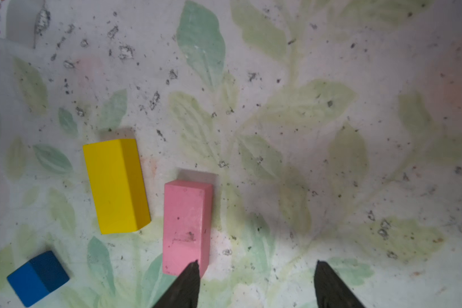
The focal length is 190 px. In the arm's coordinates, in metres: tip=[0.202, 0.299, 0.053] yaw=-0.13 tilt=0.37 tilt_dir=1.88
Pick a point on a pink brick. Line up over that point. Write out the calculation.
Pink brick: at (188, 196)
Spot straight below the gripper: (264, 231)
Error right in the picture ≈ -0.048 m
Error up in the picture ≈ 0.027 m
Picture right, in the arm's axes = (cos(yaw), sin(yaw)) = (cos(-0.13), sin(-0.13)) = (0.992, -0.130)
Picture up, in the arm's axes = (-sin(yaw), cos(yaw)) = (0.130, 0.992)
Move = error right × picture right + error up × picture up = -0.048 × (0.992, -0.130) + 0.027 × (0.130, 0.992) = (-0.044, 0.033) m
New position = tip + move = (0.202, 0.299) + (-0.044, 0.033) = (0.158, 0.332) m
Distance to move = √((-0.044)² + 0.033²) = 0.055 m
Lined up before moving (within 0.02 m)? 0.055 ≥ 0.02, so no
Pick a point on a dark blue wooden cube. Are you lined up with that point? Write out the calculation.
Dark blue wooden cube: at (41, 275)
Spot straight below the gripper: (264, 231)
Error right in the picture ≈ -0.176 m
Error up in the picture ≈ -0.038 m
Picture right, in the arm's axes = (cos(yaw), sin(yaw)) = (cos(-0.13), sin(-0.13)) = (0.992, -0.130)
Picture up, in the arm's axes = (-sin(yaw), cos(yaw)) = (0.130, 0.992)
Move = error right × picture right + error up × picture up = -0.176 × (0.992, -0.130) + (-0.038) × (0.130, 0.992) = (-0.180, -0.015) m
New position = tip + move = (0.202, 0.299) + (-0.180, -0.015) = (0.022, 0.284) m
Distance to move = √((-0.180)² + (-0.015)²) = 0.181 m
Lined up (within 0.02 m)? 0.181 ≥ 0.02, so no
